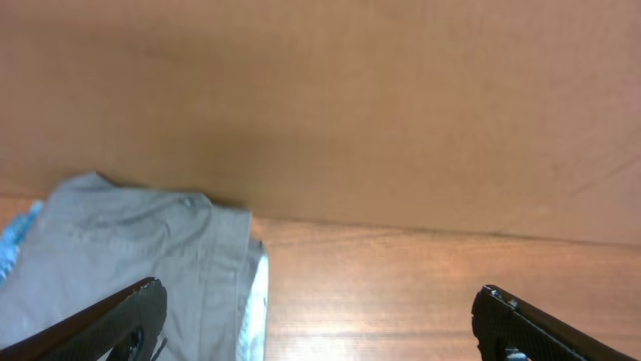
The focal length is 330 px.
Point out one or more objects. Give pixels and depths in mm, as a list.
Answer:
- grey shorts [130, 261]: 367 mm
- brown wall [321, 100]: 290 mm

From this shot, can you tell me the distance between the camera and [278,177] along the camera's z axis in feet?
1.324

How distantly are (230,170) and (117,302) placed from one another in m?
0.321

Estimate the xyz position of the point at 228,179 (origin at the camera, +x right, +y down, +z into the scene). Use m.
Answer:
(-0.116, -0.002, 0.405)

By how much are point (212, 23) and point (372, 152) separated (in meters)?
0.206

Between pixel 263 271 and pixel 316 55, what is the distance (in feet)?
0.978

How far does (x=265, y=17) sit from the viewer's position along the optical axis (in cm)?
22.1

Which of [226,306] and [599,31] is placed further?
[226,306]

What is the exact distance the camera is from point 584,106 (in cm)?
30.6

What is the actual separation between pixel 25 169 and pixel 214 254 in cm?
24.1

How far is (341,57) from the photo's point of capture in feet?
0.824

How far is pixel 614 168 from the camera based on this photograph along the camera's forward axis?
0.410 metres

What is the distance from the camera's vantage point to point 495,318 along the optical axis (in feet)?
0.277

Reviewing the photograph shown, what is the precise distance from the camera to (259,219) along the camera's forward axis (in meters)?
0.513

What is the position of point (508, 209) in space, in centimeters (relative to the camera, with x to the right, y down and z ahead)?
(29.0, 4.3, 50.3)

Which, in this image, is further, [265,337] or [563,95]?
[265,337]

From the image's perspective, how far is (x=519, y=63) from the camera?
0.853 ft
